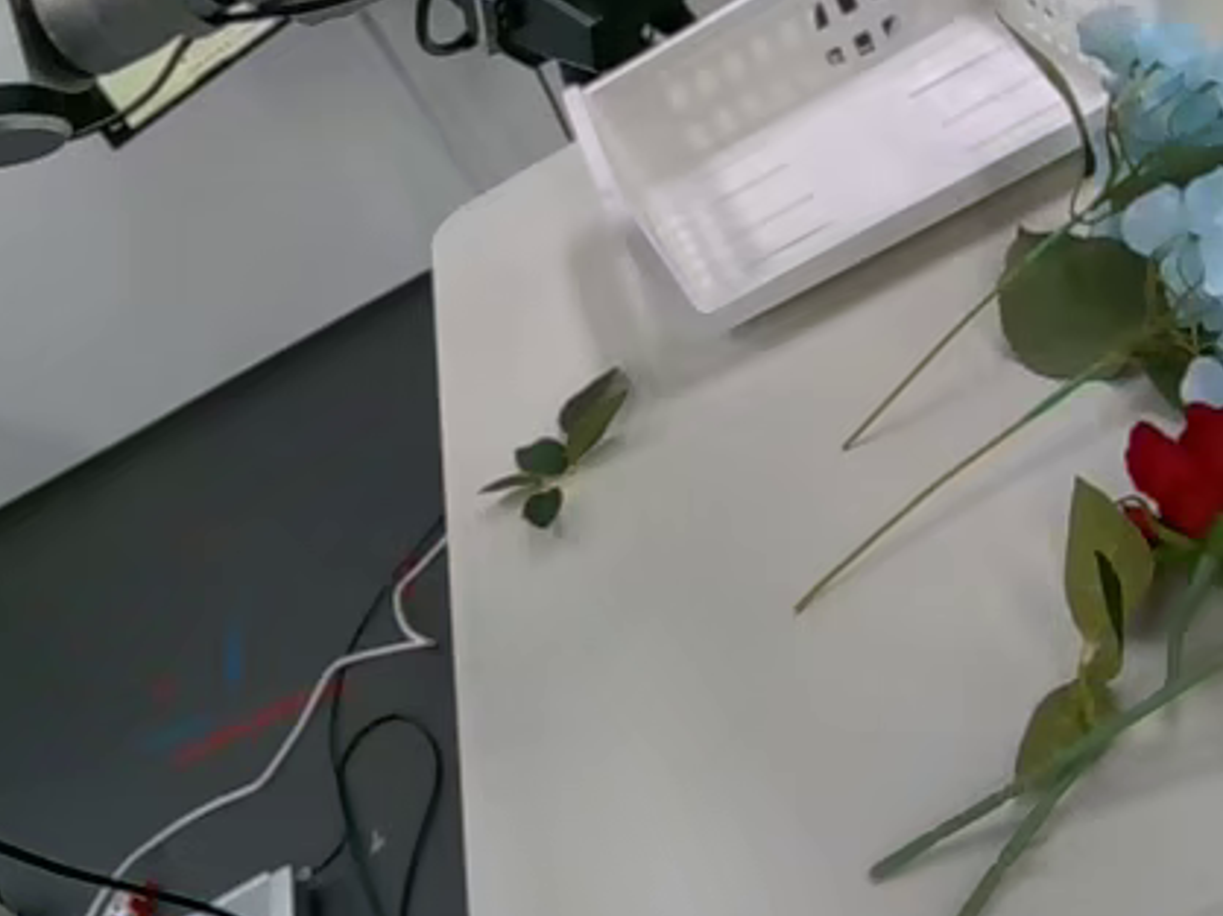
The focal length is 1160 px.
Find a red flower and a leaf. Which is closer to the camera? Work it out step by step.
Red flower: at (1192, 487), depth ≈ 46.0 cm
Leaf: at (1075, 302), depth ≈ 63.1 cm
Compare the depths: 46.0 < 63.1
Closer to the camera: red flower
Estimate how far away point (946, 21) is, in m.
0.925
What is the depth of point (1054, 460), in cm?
58.3
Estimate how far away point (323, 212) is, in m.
2.713
